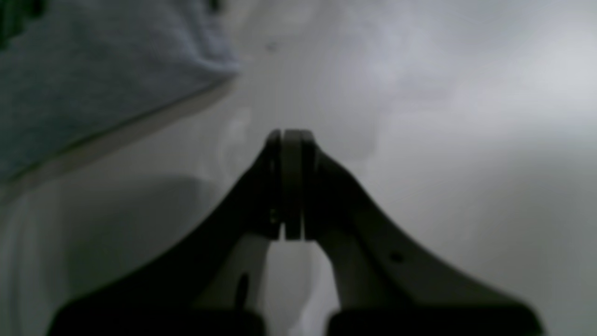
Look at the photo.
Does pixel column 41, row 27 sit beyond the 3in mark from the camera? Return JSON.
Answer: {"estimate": true}
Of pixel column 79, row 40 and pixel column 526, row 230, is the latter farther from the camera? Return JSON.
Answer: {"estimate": true}
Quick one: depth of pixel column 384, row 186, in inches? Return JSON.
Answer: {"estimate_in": 6.3}
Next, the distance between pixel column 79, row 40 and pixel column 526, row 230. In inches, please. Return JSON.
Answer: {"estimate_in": 11.6}
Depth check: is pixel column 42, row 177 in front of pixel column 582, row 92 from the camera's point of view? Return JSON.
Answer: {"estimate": true}
